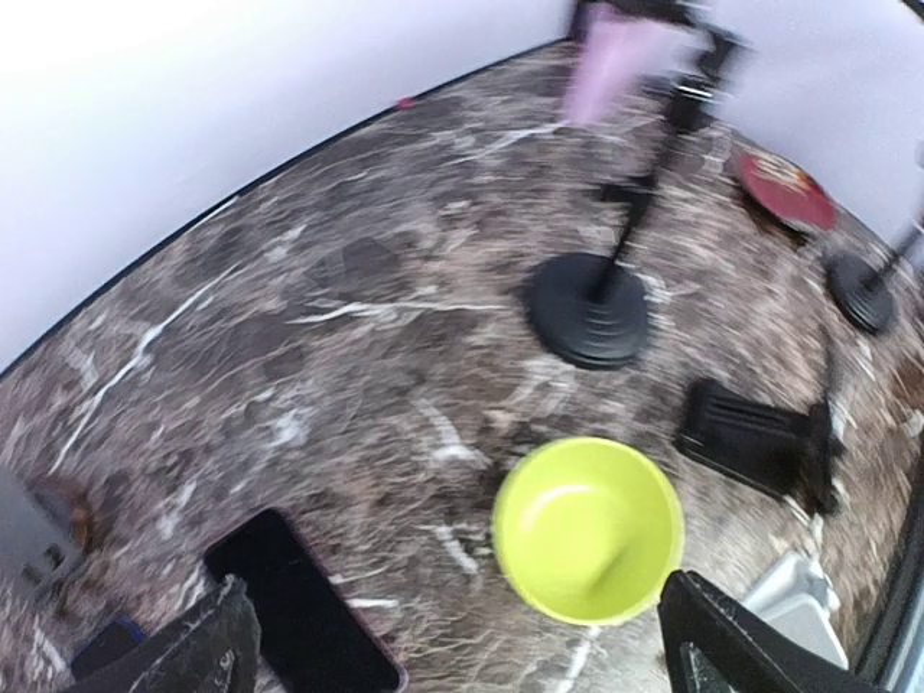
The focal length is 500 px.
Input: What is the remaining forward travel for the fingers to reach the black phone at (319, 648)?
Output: 9.9 centimetres
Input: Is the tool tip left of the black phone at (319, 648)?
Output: no
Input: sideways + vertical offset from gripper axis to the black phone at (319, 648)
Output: left by 8.3 centimetres and down by 18.6 centimetres
